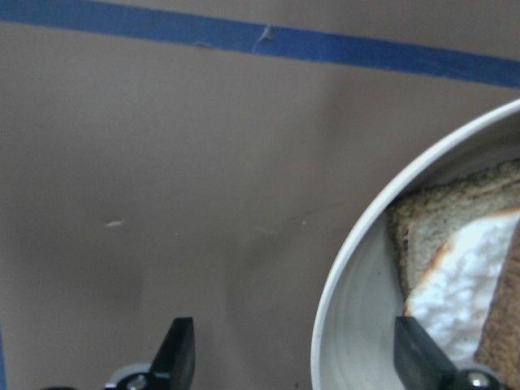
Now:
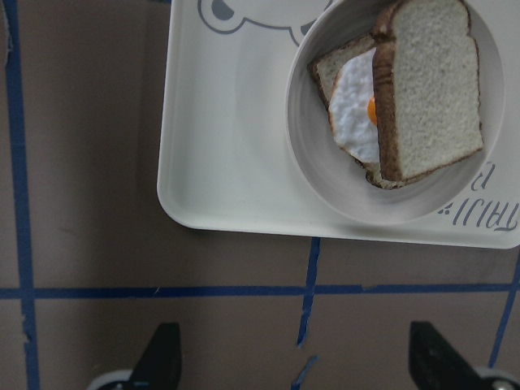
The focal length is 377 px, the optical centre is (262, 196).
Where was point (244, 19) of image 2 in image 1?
out of view
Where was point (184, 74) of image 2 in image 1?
out of view
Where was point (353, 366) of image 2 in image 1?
out of view
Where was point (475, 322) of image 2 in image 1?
out of view
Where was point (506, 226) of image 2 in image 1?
out of view
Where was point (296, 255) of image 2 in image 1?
out of view
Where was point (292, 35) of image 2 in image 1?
out of view
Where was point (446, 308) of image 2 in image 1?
out of view
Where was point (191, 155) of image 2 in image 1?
out of view
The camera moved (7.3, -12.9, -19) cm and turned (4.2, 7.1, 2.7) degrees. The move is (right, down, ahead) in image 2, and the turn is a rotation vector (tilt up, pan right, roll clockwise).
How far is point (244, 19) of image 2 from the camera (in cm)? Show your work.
Match in image 1: out of view, so can't triangulate
Depth by eye: about 28.3 cm
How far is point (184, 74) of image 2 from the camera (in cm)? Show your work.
Match in image 1: out of view, so can't triangulate
Depth by eye: about 28.2 cm
